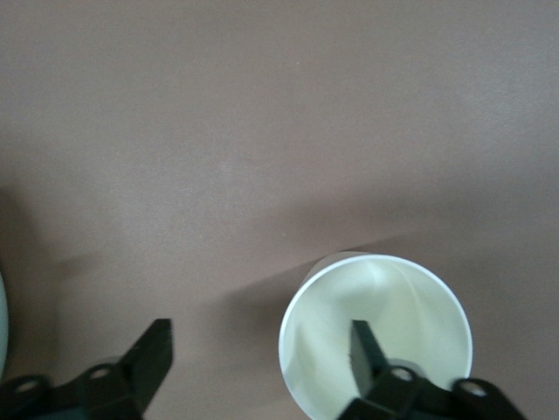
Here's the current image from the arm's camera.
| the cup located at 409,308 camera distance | 17.6cm |
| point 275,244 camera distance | 21.9cm |
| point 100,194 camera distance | 22.4cm |
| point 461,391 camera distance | 9.8cm |
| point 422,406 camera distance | 9.9cm |
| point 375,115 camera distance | 21.4cm |
